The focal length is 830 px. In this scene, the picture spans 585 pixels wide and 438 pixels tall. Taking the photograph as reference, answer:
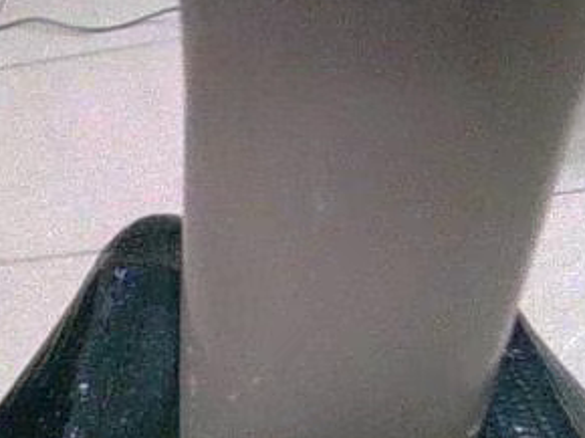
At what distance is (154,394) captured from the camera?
0.06 meters

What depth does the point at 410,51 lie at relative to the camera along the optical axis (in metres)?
0.06

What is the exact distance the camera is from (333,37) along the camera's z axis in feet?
0.18

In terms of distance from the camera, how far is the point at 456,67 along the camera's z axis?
0.193 ft

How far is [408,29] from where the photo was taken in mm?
56

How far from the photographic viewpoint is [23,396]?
0.06 metres

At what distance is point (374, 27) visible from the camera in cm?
5.5

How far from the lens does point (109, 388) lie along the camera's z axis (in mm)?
59

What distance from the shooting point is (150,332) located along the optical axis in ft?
0.20
